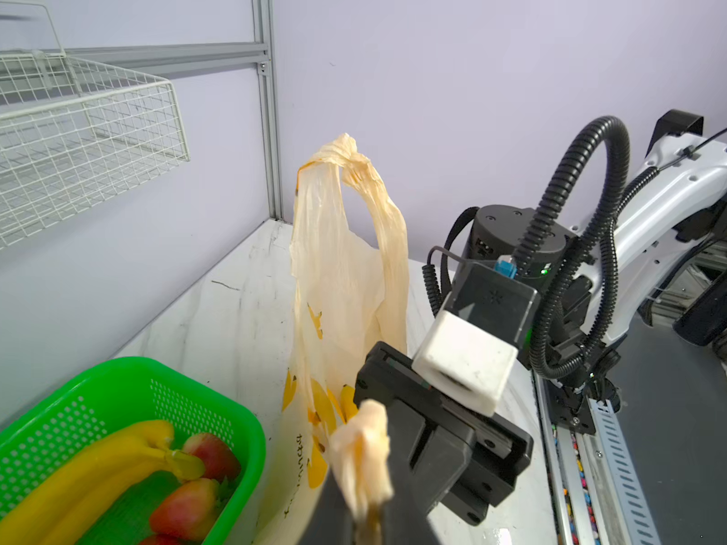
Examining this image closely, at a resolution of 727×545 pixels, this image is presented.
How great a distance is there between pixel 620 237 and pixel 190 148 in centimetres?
68.7

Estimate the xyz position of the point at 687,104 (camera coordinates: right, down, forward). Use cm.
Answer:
(60.7, -29.4, 55.1)

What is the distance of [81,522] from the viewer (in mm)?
342

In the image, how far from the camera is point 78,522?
0.340 metres

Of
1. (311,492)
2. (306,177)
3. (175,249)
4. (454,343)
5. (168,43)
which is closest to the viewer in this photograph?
(454,343)

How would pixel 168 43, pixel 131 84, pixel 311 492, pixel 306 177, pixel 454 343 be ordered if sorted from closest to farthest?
pixel 454 343, pixel 306 177, pixel 311 492, pixel 131 84, pixel 168 43

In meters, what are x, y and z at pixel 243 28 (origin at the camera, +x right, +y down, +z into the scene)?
(-0.248, -0.474, 0.637)

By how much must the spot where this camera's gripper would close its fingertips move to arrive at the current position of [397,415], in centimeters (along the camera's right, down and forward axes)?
(1.7, 2.3, 7.2)

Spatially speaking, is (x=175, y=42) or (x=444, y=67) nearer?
(x=175, y=42)

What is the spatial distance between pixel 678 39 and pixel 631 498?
27.77 inches

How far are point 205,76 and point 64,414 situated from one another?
21.63 inches

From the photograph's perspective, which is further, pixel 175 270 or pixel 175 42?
pixel 175 270

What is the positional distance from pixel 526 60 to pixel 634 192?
425 mm

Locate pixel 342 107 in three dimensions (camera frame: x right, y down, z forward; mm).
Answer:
(-49, -371, 735)

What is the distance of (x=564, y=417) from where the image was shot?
517mm

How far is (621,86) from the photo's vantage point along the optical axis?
0.565 meters

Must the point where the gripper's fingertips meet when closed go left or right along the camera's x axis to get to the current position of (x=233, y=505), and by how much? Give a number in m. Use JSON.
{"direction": "left", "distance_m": 0.130}

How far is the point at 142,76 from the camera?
45.0cm

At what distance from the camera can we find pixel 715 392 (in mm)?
593

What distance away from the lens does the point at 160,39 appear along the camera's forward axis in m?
0.477

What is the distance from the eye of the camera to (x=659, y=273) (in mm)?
394

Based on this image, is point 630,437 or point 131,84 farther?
point 630,437

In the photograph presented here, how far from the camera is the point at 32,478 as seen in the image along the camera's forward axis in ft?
1.168

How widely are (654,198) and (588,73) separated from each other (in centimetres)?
42.7

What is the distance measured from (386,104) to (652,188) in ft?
1.800

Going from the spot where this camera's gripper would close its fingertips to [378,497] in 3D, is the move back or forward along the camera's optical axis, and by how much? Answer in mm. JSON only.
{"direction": "back", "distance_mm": 28}

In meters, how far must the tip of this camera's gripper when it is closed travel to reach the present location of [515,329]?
0.065
